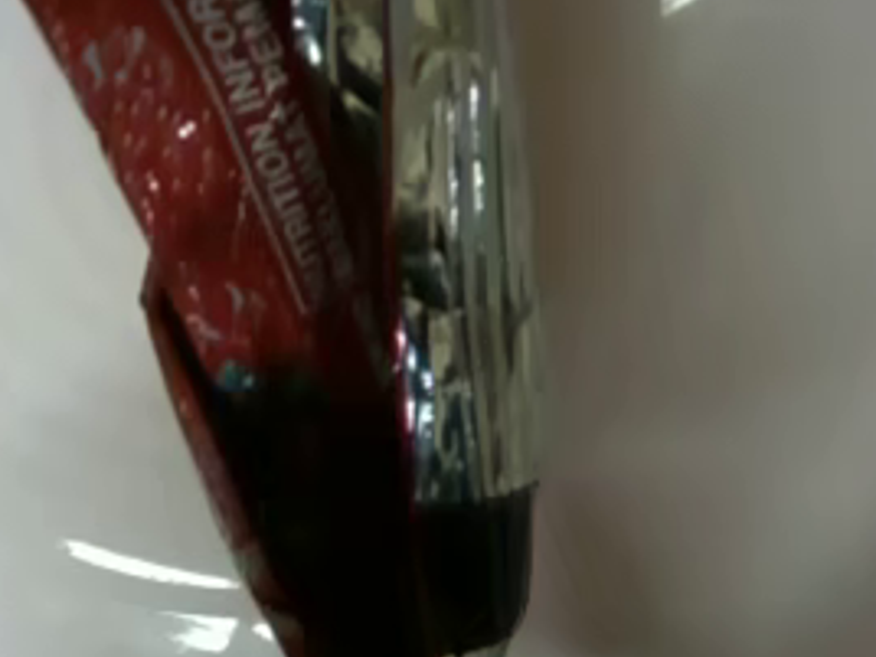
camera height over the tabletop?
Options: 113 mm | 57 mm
113 mm

